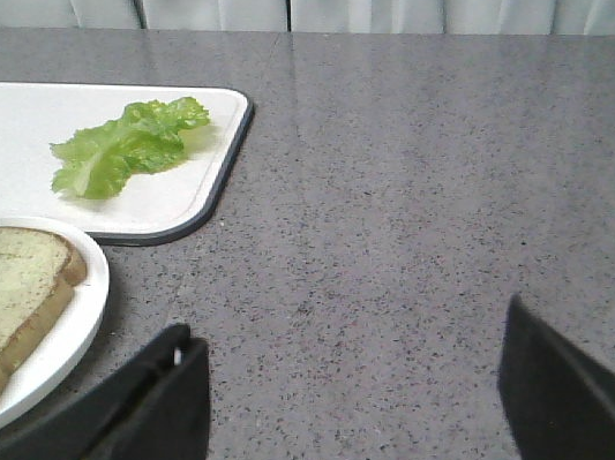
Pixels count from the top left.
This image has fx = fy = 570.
How far does the hand have to reach forward to get level with the bread?
=> 22.6 centimeters
What's the lateral misalignment of the white plate @ (65, 344) relative to the jaws?
=> left by 16.4 centimeters
How far does the white plate @ (65, 344) lie from the point of view of this shot?
=> 33.3 centimeters
What lateral offset do the fingertips have to make up to be aligned with the bread?
=> left by 20.3 centimeters
